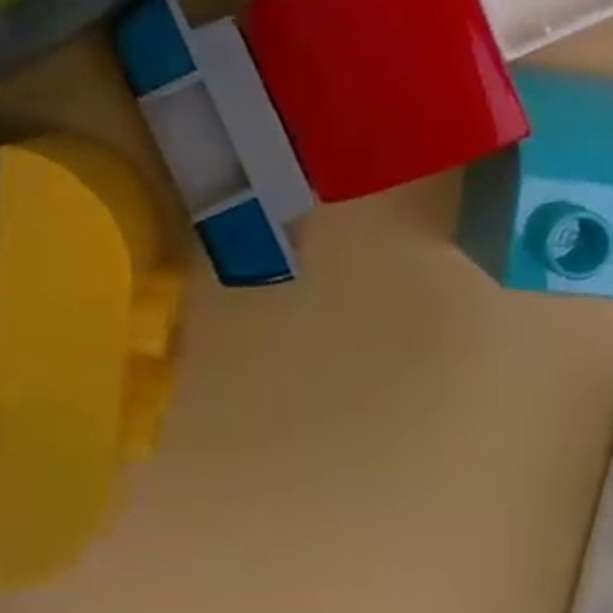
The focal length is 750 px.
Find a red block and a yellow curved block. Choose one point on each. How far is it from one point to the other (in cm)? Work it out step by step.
Red block: pixel (374, 50), depth ~ 10.1 cm
Yellow curved block: pixel (85, 303), depth ~ 10.0 cm
Difference across the image ~ 5.1 cm
Depth difference = 10.1 - 10.0 = 0.1 cm
Distance = sqrt(difference across the image**2 + depth difference**2) = sqrt(5.1**2 + 0.1**2) = 5.1 cm
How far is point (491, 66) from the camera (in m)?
0.098
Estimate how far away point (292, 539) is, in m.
0.140
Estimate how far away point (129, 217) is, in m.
0.107
